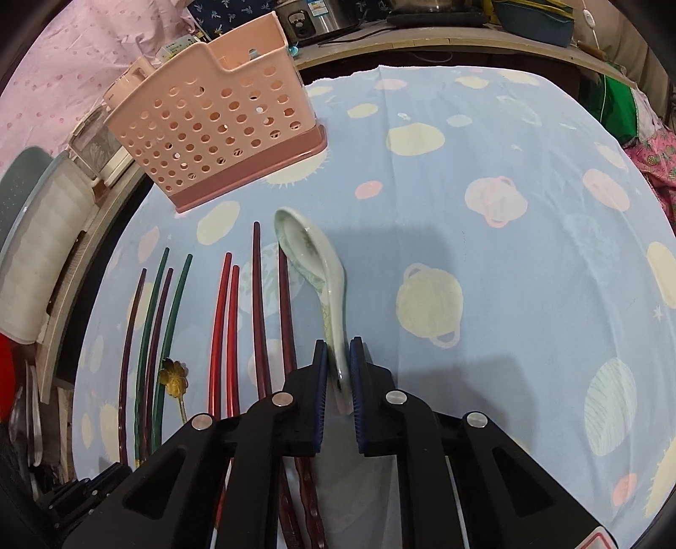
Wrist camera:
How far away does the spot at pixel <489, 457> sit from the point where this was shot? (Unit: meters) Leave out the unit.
0.046
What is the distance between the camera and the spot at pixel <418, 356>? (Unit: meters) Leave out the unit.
0.112
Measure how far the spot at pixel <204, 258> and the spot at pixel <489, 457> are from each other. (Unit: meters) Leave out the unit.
0.218
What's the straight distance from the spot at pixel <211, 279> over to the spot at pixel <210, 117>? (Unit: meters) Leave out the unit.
0.138
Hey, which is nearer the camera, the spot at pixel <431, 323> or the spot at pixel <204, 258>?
spot at pixel <431, 323>
